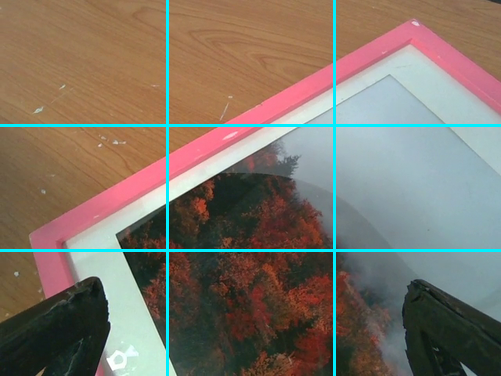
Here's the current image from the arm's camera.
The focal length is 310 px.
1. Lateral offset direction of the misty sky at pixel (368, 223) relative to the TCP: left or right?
right
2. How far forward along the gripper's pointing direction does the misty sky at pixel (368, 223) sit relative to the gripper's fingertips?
14.0 centimeters
